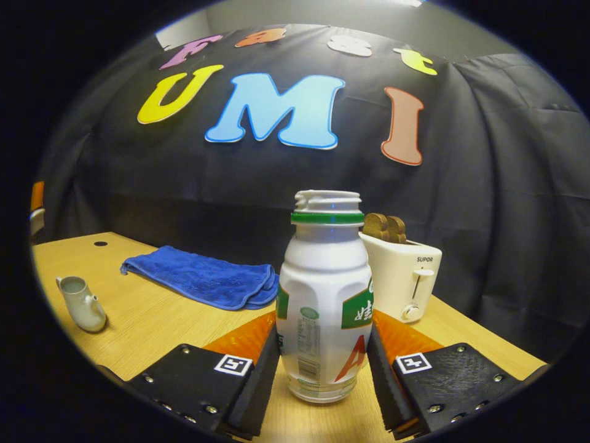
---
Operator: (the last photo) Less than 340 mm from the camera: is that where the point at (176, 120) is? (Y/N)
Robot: N
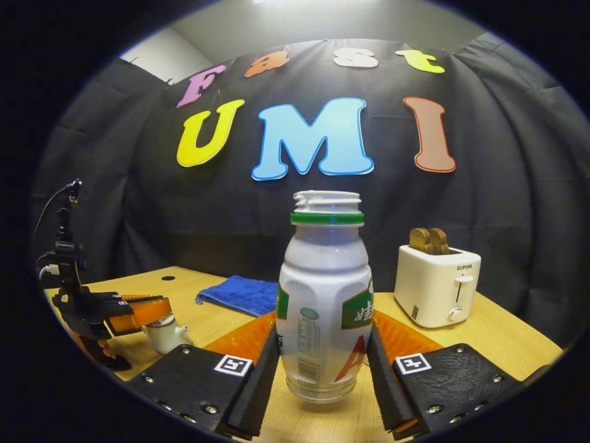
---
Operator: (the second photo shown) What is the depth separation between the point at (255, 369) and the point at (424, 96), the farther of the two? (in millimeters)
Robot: 368
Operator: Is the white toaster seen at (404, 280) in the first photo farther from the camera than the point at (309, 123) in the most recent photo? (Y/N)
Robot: N
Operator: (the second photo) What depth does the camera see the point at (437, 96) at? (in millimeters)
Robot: 418
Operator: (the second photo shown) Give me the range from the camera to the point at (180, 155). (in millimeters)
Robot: 665
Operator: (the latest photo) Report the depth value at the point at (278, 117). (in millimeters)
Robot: 545
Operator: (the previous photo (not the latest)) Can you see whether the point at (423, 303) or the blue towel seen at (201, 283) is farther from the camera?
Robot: blue towel seen at (201, 283)
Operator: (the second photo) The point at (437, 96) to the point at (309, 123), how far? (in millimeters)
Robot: 495
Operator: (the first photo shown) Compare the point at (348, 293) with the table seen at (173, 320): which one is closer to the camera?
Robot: point at (348, 293)
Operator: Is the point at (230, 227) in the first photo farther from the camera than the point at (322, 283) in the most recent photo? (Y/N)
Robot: Y
